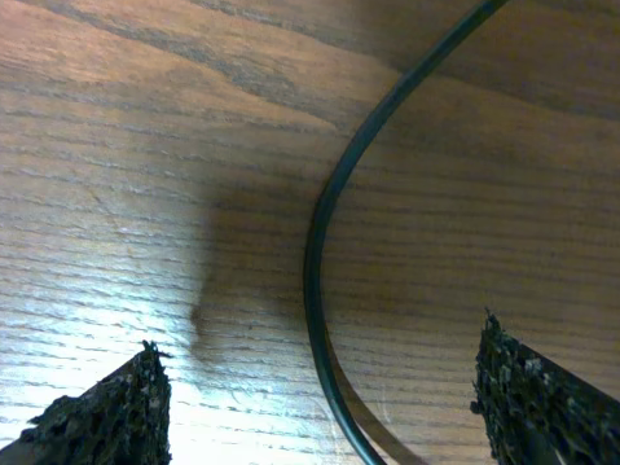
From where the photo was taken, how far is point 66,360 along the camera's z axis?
0.12m

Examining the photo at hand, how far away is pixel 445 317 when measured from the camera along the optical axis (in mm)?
125

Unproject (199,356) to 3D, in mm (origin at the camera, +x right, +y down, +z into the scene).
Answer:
(-31, 35, 119)

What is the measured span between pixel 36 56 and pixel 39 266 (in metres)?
0.06

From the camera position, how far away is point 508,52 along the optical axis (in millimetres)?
124

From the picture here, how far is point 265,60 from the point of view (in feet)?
0.38

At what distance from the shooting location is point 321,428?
0.12 m

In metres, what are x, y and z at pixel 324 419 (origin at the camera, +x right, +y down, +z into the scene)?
(0.004, 0.055, 0.123)

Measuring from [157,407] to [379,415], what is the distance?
0.208 ft

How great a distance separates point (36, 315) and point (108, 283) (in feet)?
0.07

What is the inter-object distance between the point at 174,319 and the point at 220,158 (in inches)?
1.84

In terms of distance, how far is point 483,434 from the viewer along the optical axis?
12.8 cm

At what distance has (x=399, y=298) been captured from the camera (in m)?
0.12

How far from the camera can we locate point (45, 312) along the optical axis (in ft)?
0.37

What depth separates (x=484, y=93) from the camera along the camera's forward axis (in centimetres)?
12.4

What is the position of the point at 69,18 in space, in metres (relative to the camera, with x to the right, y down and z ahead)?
(-0.065, -0.057, 0.111)

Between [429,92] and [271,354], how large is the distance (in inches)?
3.48

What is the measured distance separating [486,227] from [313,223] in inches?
2.05
